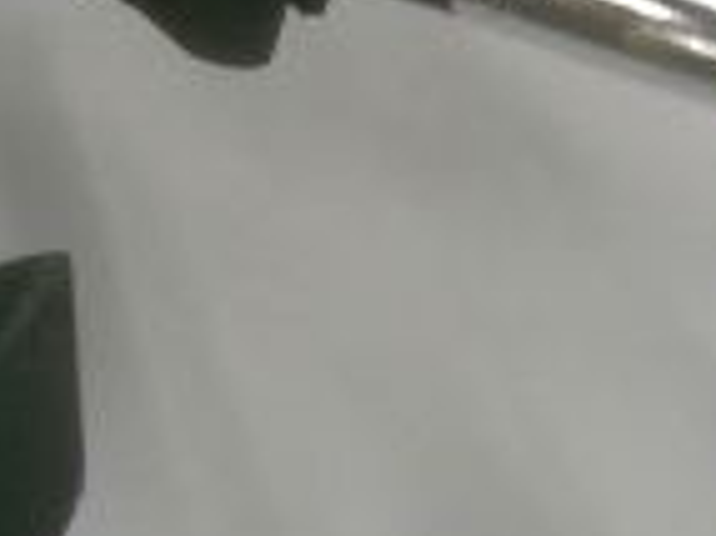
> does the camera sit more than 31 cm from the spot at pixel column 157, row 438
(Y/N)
N
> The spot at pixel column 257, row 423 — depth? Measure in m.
0.234 m, roughly.
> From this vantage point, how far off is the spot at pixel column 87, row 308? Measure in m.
Estimated at 0.255 m.
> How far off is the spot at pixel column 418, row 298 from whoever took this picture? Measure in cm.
Its depth is about 25.4 cm.
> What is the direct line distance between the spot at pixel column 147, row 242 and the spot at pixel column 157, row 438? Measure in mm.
55 mm or so.
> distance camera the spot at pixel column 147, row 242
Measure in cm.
Its depth is about 26.7 cm.
